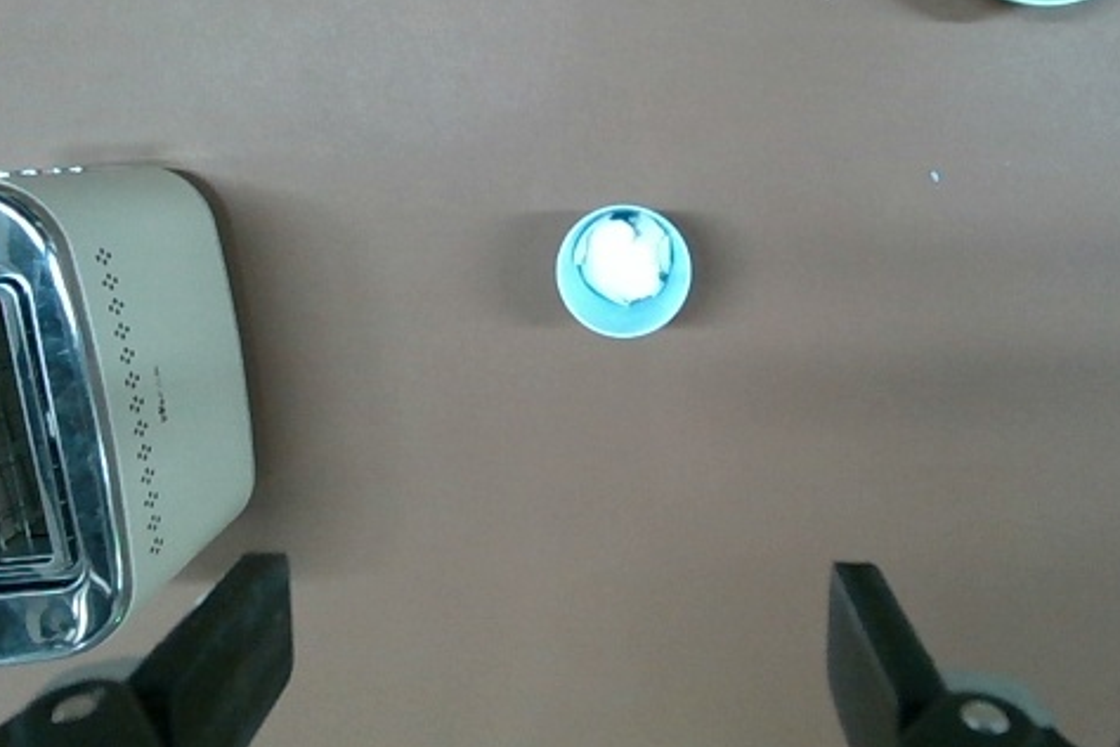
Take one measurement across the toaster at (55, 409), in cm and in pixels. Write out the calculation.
True size: about 25.9 cm
Opposite edges: (55, 169), (55, 655)
Size in the image = 655 - 169 = 486 px
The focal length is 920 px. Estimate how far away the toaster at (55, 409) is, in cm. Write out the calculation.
Distance = focal length * true size / size in the image = 920 * 25.9 / 486 = 49.0 cm
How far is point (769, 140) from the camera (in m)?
0.598
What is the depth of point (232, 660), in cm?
12.9
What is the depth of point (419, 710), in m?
0.661
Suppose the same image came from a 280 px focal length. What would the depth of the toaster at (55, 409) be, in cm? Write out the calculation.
Distance = focal length * true size / size in the image = 280 * 25.9 / 486 = 14.9 cm
